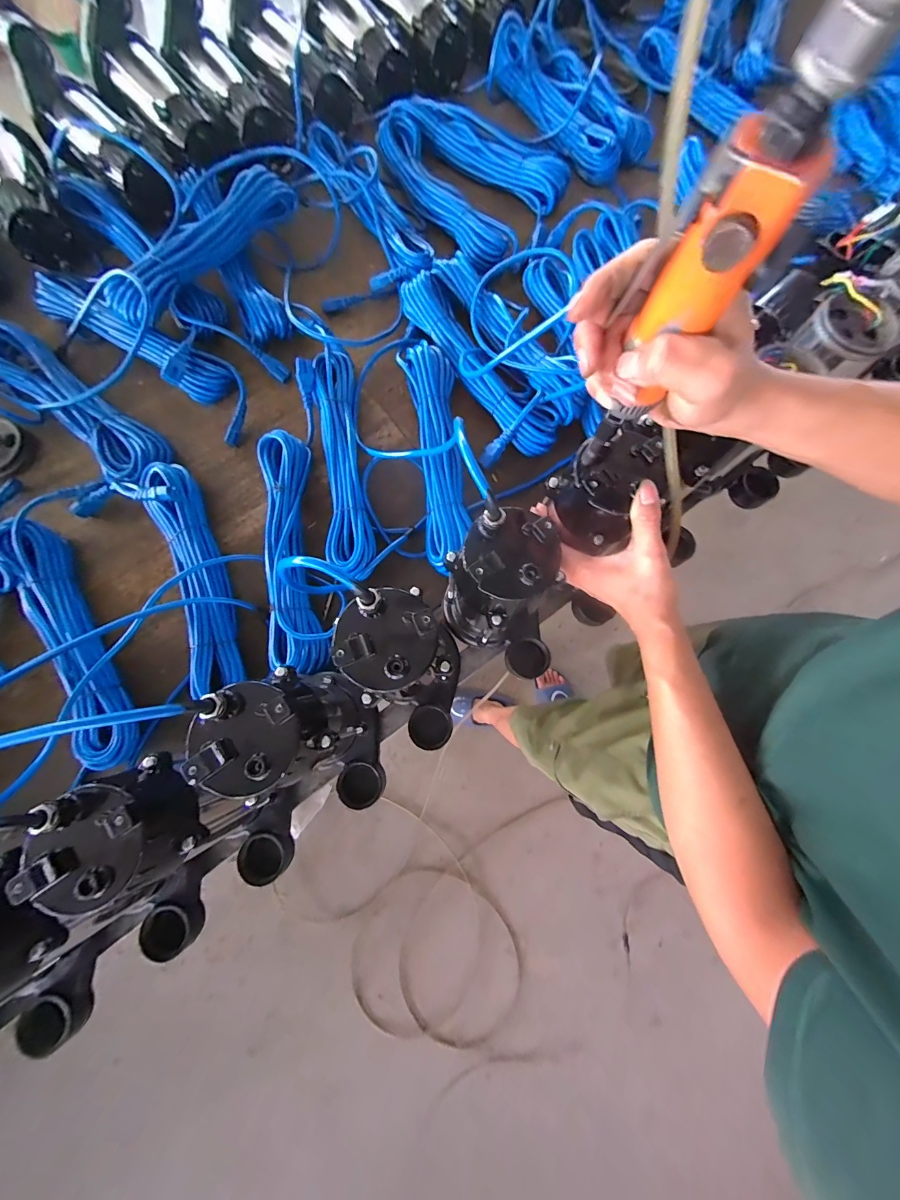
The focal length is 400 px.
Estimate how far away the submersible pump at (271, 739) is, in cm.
39.0
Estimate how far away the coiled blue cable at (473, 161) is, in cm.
70.1
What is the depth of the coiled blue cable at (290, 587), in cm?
54.3
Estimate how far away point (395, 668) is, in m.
0.355
